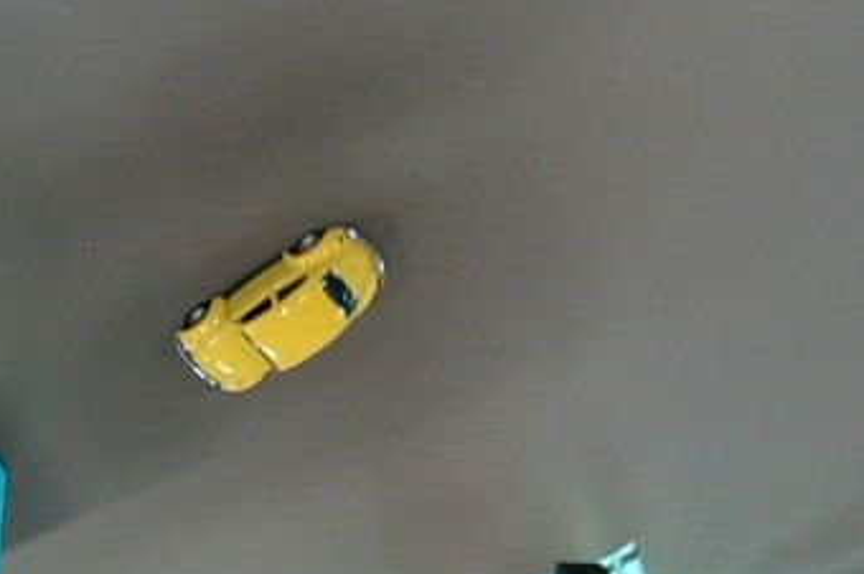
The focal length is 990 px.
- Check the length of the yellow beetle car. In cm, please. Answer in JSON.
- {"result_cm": 10.8}
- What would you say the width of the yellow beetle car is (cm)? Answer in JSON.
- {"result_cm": 4.9}
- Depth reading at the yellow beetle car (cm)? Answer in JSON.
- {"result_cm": 47.7}
